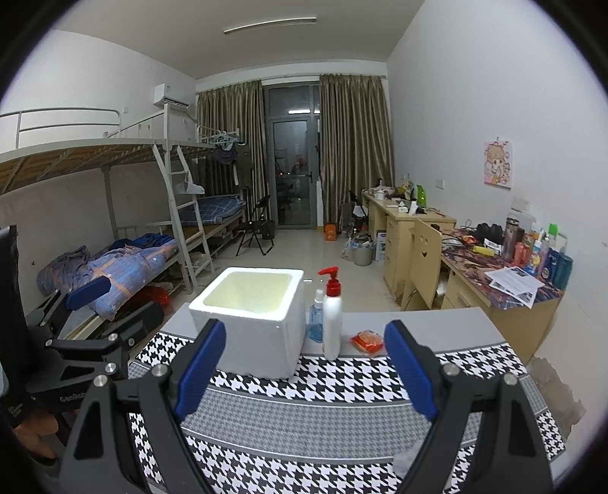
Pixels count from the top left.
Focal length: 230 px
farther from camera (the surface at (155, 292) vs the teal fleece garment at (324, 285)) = No teal fleece garment in this image.
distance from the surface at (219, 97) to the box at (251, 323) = 4.3m.
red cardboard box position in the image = Not found.
